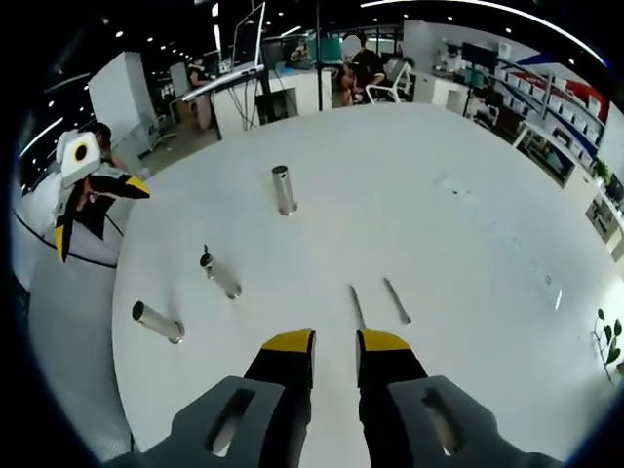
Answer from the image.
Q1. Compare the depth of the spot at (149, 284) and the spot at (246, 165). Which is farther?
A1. It would be the spot at (246, 165).

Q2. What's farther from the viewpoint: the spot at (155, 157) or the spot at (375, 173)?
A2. The spot at (155, 157), it's more distant.

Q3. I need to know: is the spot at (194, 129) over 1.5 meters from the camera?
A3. yep

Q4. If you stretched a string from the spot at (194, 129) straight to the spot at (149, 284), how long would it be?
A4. Around 4.23 meters, point to point.

